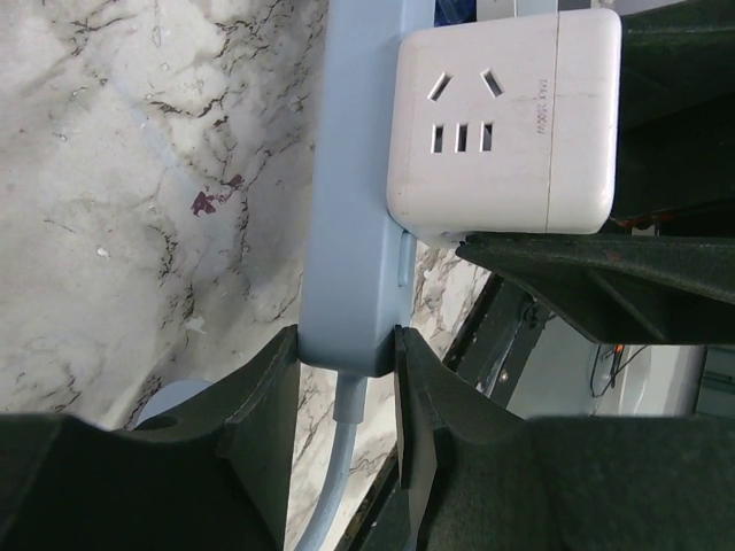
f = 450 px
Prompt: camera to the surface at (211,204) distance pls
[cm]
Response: 17.1 cm

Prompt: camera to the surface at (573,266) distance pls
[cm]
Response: 13.4 cm

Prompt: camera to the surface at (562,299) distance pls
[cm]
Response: 15.5 cm

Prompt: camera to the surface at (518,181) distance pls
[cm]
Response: 11.2 cm

